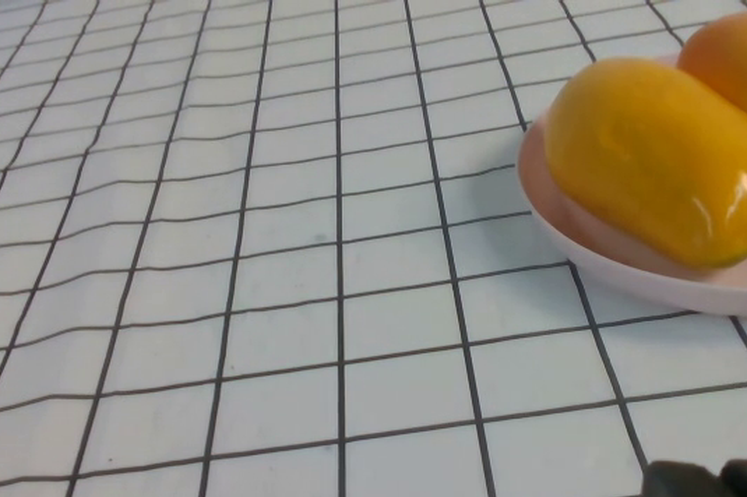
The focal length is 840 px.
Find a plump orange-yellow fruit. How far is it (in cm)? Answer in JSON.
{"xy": [645, 147], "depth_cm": 30.2}
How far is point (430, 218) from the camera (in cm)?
37.9
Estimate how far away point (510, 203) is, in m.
0.378
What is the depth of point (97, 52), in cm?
58.5
